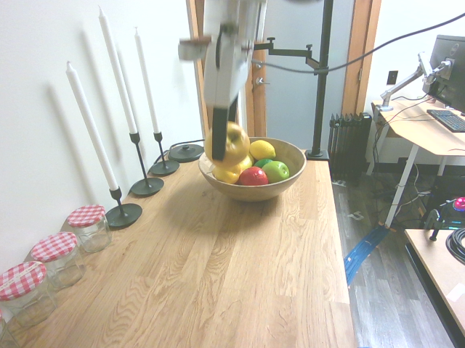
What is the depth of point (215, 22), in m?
0.387
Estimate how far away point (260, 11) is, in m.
0.387
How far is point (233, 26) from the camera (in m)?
0.381
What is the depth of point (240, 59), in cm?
43.0
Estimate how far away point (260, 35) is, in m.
0.407
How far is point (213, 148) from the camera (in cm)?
46.8
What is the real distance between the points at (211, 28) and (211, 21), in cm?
0.9
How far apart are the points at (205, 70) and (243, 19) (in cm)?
9.1
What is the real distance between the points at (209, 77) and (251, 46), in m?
0.106
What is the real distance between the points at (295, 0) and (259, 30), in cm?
10.4
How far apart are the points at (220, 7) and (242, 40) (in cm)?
4.8
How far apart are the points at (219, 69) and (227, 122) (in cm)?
9.4
